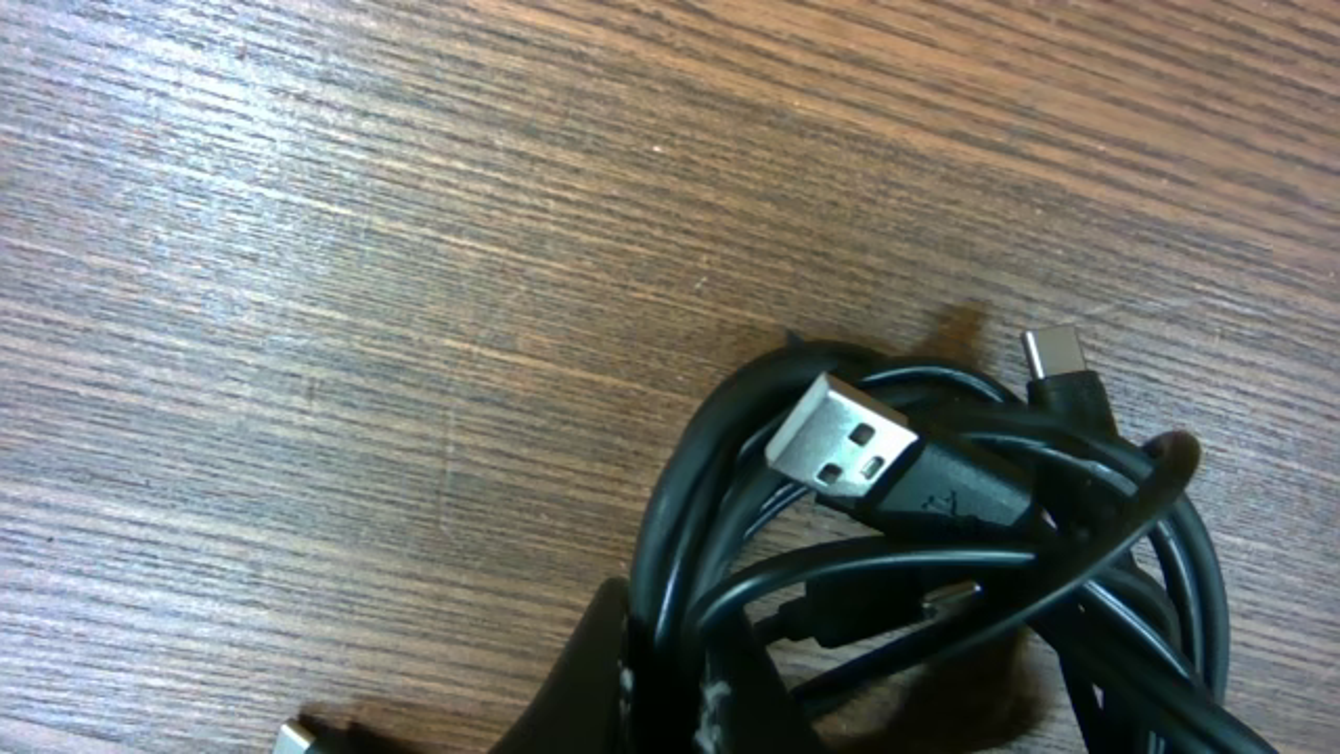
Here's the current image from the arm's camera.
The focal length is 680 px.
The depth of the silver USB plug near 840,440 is 8.6 cm.
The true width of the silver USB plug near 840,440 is 1.4 cm.
